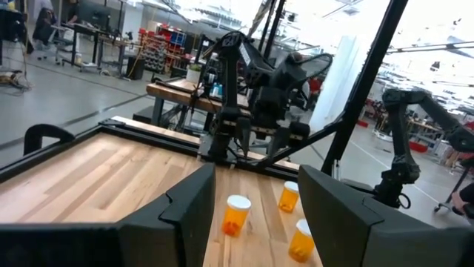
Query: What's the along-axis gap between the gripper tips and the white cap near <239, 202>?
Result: Approximately 0.292 meters.
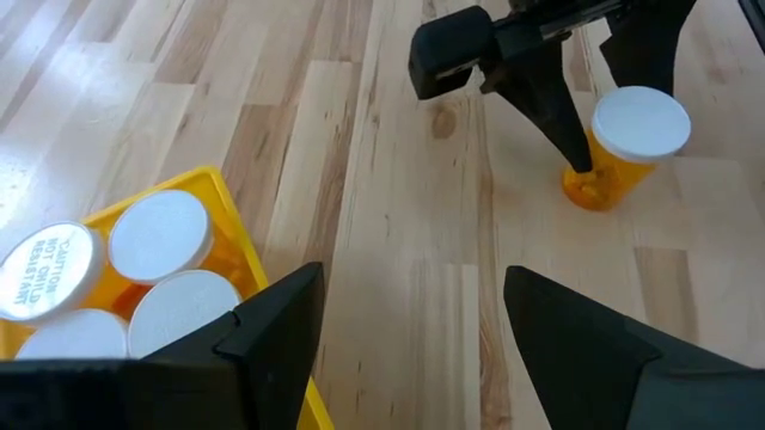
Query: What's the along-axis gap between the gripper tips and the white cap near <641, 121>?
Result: Approximately 0.108 meters.
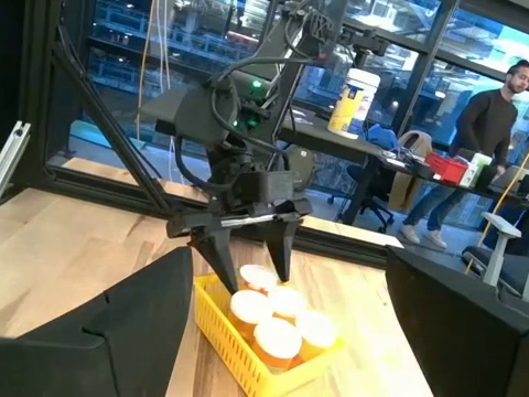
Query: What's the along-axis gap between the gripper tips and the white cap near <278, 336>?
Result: Approximately 0.170 meters.
